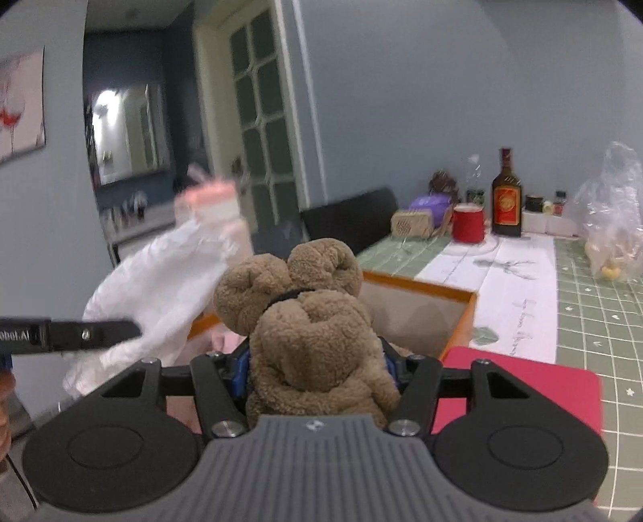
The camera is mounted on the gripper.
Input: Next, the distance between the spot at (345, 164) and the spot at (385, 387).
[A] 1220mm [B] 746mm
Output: [A]
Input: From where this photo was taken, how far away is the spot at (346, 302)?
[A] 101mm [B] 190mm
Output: [A]
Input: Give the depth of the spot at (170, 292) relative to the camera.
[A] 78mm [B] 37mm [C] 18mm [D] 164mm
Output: [D]
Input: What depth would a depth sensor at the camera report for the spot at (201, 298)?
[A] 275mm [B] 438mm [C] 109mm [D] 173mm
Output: [D]
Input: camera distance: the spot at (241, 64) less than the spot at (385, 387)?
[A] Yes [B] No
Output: [B]
